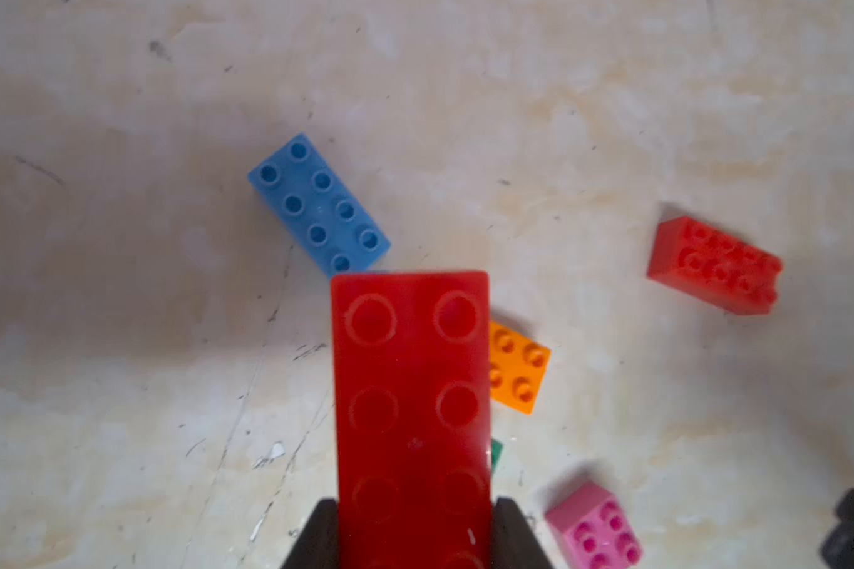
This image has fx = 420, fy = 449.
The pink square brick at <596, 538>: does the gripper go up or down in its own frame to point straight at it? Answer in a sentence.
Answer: For pointing at the pink square brick at <596, 538>, the required vertical shift in the gripper's frame is down.
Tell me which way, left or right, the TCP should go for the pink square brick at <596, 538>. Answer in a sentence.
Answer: For alignment with the pink square brick at <596, 538>, the direction of travel is right.
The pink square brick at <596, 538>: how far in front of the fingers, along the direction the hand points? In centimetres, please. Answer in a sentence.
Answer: Counting only the direction the gripper points, the pink square brick at <596, 538> is ahead of the jaw tips by 6.2 cm.
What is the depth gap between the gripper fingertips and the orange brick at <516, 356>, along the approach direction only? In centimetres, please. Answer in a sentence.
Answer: To be level with the orange brick at <516, 356>, the gripper must still advance 10.1 cm.
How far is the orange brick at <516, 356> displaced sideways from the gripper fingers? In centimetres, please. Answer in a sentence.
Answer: Lining my fingers up with the orange brick at <516, 356> takes a sideways move of 4.9 cm to the right.
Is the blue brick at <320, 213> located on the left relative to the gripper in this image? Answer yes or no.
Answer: Yes.
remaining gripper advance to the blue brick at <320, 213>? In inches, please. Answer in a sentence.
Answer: Measured along the approach axis, the fingertips are short of the blue brick at <320, 213> by 4.7 in.
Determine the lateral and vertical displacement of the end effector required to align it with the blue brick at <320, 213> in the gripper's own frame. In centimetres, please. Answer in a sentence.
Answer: To line the gripper up with the blue brick at <320, 213> in its own frame, it should move 4.1 cm to the left and 3.0 cm up.
